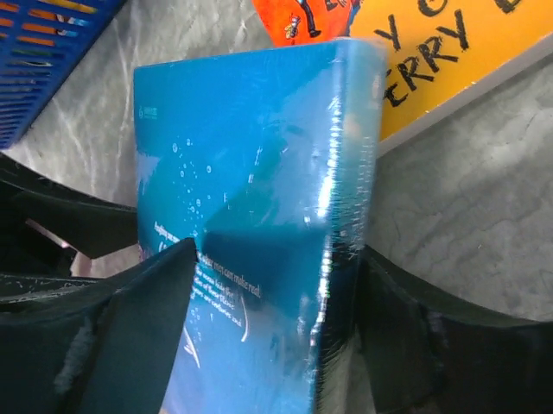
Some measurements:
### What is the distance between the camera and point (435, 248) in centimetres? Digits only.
12.9

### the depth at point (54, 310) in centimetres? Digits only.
7.2

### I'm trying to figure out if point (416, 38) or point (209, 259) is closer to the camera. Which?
point (416, 38)

